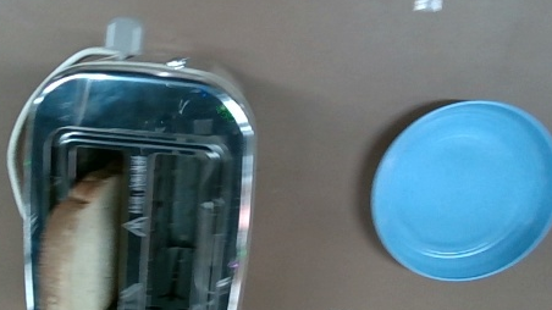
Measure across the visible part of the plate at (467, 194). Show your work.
Real size ≈ 19.6 cm
Edges: (467, 101), (467, 280)
Apparent size = 280 - 101 = 179 px
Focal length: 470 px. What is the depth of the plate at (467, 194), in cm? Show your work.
Depth = focal length * real size / apparent size = 470 * 19.6 / 179 = 51.5 cm
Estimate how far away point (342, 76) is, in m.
0.482
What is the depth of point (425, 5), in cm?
46.7
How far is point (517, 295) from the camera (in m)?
0.543
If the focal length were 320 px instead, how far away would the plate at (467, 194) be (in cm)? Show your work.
Depth = focal length * real size / apparent size = 320 * 19.6 / 179 = 35.0 cm
